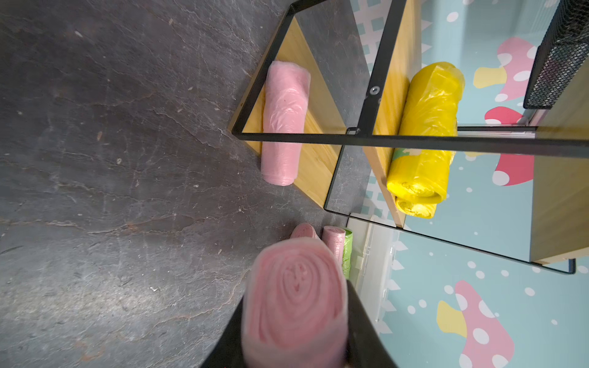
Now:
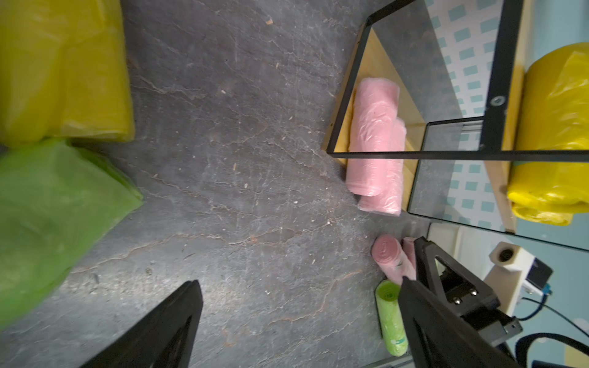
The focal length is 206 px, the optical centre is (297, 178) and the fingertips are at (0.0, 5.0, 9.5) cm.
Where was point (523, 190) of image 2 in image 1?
[396, 181]
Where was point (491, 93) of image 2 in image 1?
[371, 83]
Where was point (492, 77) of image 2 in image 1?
[373, 70]
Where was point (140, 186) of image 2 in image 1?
out of view
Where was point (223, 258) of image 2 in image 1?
[79, 250]
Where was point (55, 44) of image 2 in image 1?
out of view
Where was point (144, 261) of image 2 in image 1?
out of view
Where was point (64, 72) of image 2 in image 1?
out of view
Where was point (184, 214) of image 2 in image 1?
[2, 192]
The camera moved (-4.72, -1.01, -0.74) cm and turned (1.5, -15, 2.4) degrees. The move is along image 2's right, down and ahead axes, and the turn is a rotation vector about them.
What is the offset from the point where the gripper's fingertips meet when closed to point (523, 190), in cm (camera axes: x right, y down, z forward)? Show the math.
Same point in image 1: (396, 181)
Lens distortion: small
Corrected for the turn = (396, 181) rotated by (-1.5, 15, -2.4) degrees = (474, 181)
Shift in x = 474 − 523 = -49 px
Pixels from centre = 474 − 297 = 177 px
Depth = (focal length × move right − pixels from centre × move ahead) ÷ shift = (206 × (-4.72) − 177 × (-0.74)) ÷ (-49) = (-972.32 − (-130.98)) ÷ (-49) = -841.34 ÷ (-49) = 17.2 cm
Right of the camera ≈ 19.0 cm
Down from the camera ≈ 0.9 cm
From the fingertips = (right, down, depth) − fingertips = (19.0, 0.9, 17.2) − (0.0, 5.0, 9.5) = (19.0, -4.1, 7.7) cm
Between the fingers? no
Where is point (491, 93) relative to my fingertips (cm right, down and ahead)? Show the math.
Same point in image 1: (371, 83)
Lens distortion: small
Corrected for the turn = (371, 83) rotated by (-1.5, 15, -2.4) degrees = (434, 72)
Shift in x = 434 − 491 = -57 px
Pixels from centre = 434 − 297 = 137 px
Depth = (focal length × move right − pixels from centre × move ahead) ÷ shift = (206 × (-4.72) − 137 × (-0.74)) ÷ (-57) = (-972.32 − (-101.38)) ÷ (-57) = -870.94 ÷ (-57) = 15.3 cm
Right of the camera ≈ 14.5 cm
Down from the camera ≈ -6.0 cm
From the fingertips = (right, down, depth) − fingertips = (14.5, -6.0, 15.3) − (0.0, 5.0, 9.5) = (14.5, -11.0, 5.8) cm
Between the fingers? no
